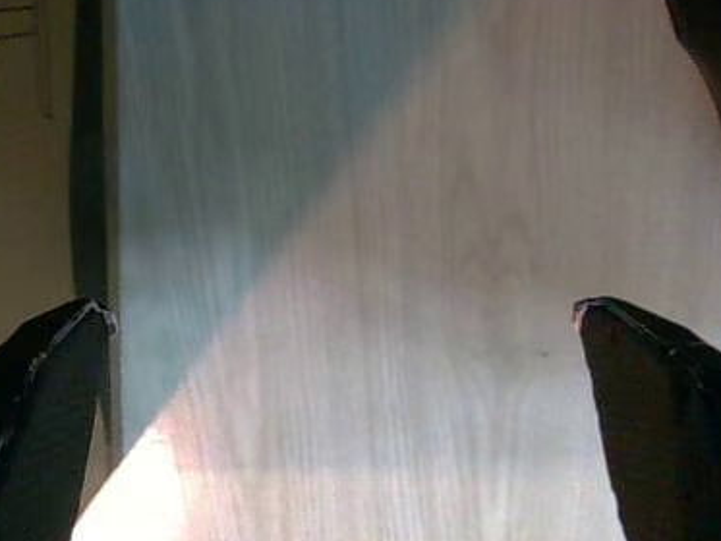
### The spot at [169, 101] is how far from the camera in cm? Roughly is fine. Answer in a sentence.
The picture puts the spot at [169, 101] at a depth of 40 cm.

### Check: the spot at [292, 43] nearer than 70 cm to camera? Write 1 for yes and 0 for no.
1

### From where the camera stands, is the spot at [252, 406] or the spot at [683, 227] closer? Answer in a sentence.
Looking at the spot at [252, 406] and the spot at [683, 227], the camera sits closer to the spot at [683, 227].

### What's the camera depth reading for the spot at [159, 60] in cm? Roughly is fine. Answer in a sentence.
The spot at [159, 60] has a depth from the camera of 39 cm.

### How far does the spot at [600, 58] lie from the point of view of this shot in cm? Roughly is fine. Answer in a sentence.
In camera coordinates, the spot at [600, 58] has a depth of 37 cm.

### Estimate depth: the spot at [497, 292]. Report lengths in cm. Roughly is fine. Answer in a sentence.
The depth at the spot at [497, 292] is 43 cm.

